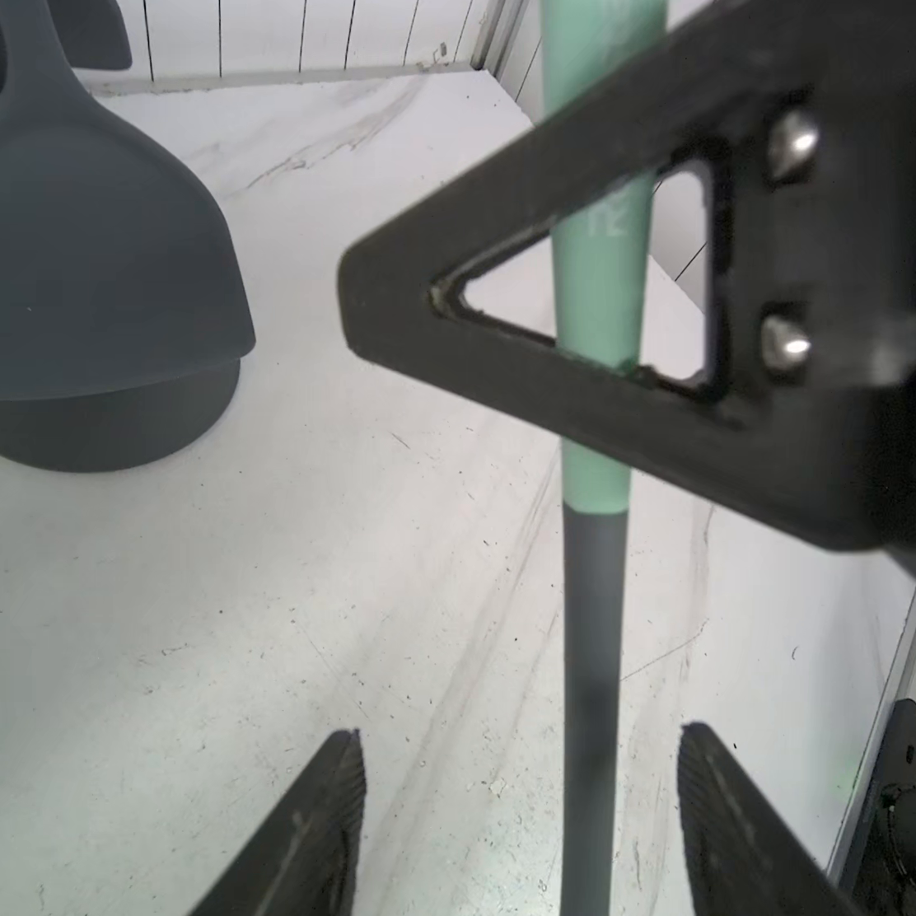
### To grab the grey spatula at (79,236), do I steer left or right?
left

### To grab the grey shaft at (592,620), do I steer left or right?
right

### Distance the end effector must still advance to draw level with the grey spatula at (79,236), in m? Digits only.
0.133

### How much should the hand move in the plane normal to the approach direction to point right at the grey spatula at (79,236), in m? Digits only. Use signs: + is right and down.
[-0.146, -0.059]

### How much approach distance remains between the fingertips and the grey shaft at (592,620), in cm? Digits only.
1.0

